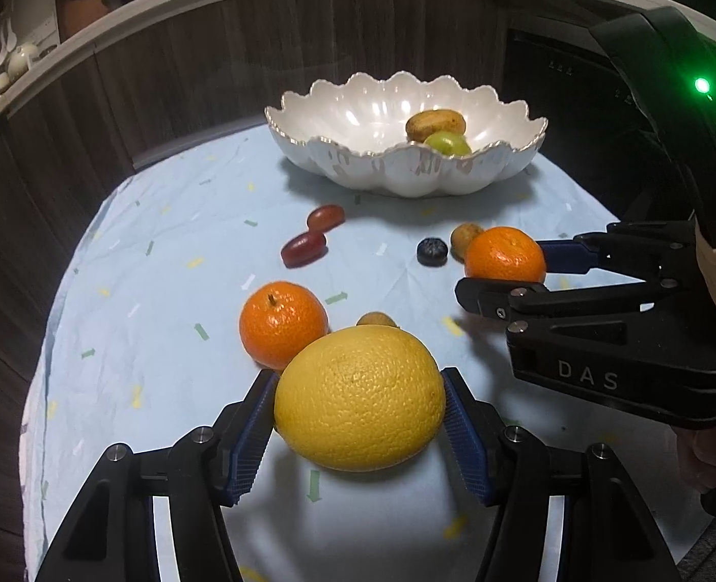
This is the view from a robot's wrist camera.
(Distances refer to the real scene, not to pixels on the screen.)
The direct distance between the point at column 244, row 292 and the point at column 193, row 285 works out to 4.5 centimeters.
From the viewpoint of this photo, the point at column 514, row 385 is 14.7 centimeters away.
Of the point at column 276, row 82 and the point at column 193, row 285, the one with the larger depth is the point at column 276, row 82.
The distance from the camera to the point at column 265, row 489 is 11.9 centimeters.
